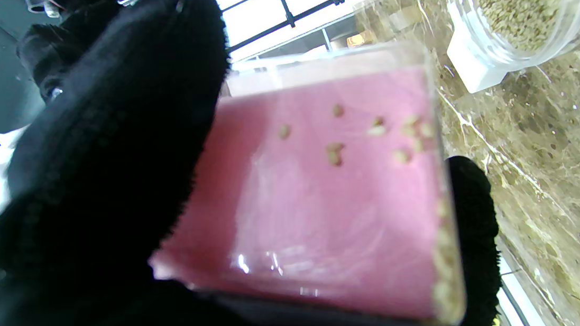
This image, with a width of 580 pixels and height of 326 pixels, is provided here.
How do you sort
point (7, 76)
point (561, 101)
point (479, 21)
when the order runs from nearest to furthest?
point (479, 21) → point (561, 101) → point (7, 76)

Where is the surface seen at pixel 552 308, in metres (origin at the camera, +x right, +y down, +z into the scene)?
(0.331, 0.185, 0.364)

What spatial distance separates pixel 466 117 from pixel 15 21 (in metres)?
2.754

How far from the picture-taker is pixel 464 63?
30.7 cm

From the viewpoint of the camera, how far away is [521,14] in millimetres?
135

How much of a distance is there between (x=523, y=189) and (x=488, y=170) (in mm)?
62

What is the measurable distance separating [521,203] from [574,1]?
12.23 inches

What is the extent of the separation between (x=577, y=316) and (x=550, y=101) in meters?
0.257

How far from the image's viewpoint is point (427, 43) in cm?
40.7

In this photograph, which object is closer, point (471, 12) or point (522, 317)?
point (471, 12)

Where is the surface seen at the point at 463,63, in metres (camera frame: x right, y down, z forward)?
(0.180, -0.103, 0.307)

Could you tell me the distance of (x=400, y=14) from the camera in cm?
46.2

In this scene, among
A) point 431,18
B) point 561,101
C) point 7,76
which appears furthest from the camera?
point 7,76

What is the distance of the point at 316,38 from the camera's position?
1.031 metres

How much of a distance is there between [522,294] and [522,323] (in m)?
0.041

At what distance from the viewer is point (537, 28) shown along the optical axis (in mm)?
124

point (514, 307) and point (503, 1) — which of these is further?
point (514, 307)

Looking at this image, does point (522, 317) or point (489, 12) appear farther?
point (522, 317)

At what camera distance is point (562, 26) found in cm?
10.9

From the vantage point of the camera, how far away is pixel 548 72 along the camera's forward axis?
0.231 m

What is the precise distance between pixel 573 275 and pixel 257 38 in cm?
105.4

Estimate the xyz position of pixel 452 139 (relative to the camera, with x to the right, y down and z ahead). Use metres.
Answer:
(0.251, -0.035, 0.454)

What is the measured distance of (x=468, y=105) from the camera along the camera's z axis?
36.9cm
